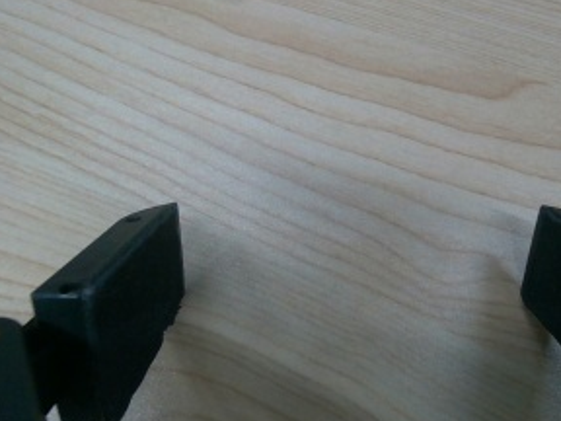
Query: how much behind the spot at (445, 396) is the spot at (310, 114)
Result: about 37mm
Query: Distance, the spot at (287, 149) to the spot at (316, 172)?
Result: about 11mm
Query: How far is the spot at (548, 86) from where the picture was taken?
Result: about 125mm
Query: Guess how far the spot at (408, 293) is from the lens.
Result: about 99mm
